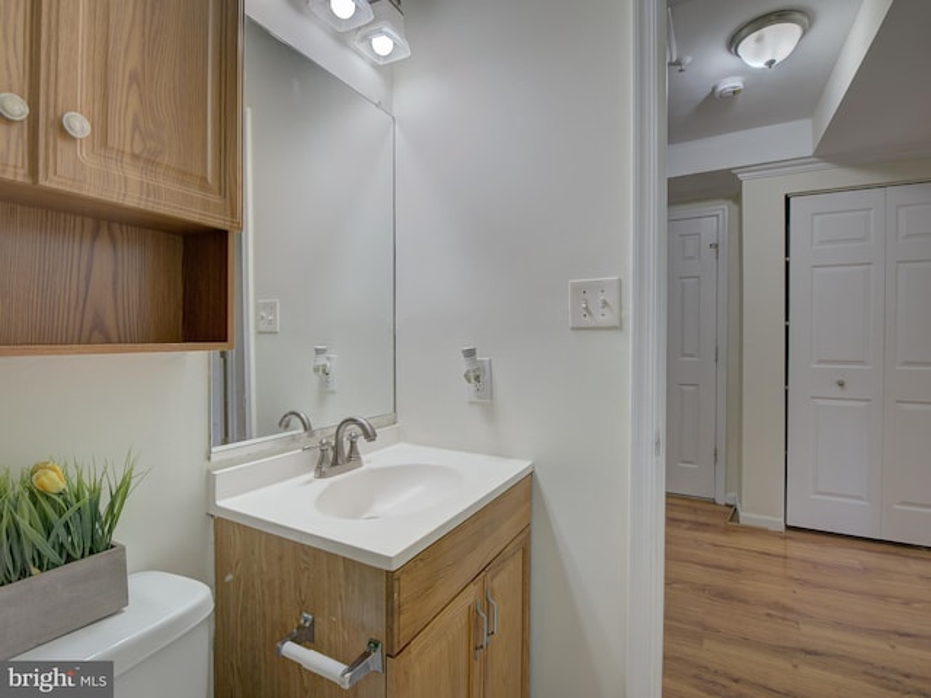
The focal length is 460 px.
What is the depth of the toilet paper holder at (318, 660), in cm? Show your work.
Edges: (293, 628), (381, 673)
Physical size ~ 16.3 cm
Size in the image = sqrt((381 - 293)**2 + (673 - 628)**2) = 99 px
Depth = focal length * physical size / size in the image = 460 * 16.3 / 99 = 75.7 cm
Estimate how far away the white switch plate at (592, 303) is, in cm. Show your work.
Edges: (569, 303), (621, 303)
Physical size ~ 14.2 cm
Size in the image = 621 - 569 = 52 px
Depth = focal length * physical size / size in the image = 460 * 14.2 / 52 = 125.6 cm
